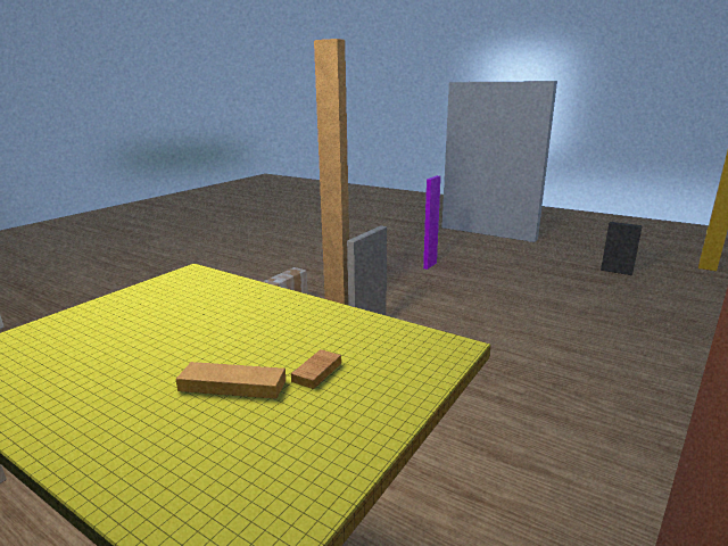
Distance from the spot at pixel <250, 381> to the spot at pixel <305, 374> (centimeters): 8.2 cm
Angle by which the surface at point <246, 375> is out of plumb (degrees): 90°
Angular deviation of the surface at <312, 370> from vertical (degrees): 89°
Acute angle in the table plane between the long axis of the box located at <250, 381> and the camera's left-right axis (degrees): 8°
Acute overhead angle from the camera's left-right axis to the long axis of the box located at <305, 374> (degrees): 62°
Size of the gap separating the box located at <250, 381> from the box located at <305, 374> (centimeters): 0.9 cm
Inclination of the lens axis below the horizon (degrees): 21°
